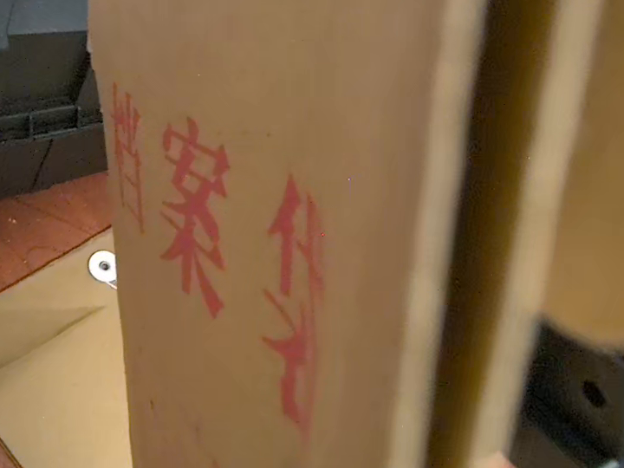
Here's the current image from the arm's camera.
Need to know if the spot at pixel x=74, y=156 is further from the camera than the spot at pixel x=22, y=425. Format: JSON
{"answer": true}
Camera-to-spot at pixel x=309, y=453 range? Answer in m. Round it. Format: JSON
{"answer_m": 0.09}
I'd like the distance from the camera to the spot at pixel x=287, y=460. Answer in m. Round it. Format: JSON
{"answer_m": 0.10}
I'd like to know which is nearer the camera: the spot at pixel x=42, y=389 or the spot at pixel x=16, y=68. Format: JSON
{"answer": "spot at pixel x=16, y=68"}
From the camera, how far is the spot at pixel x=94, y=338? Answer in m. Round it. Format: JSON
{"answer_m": 0.42}
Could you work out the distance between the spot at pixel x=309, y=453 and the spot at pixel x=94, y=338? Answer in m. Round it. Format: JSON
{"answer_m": 0.36}
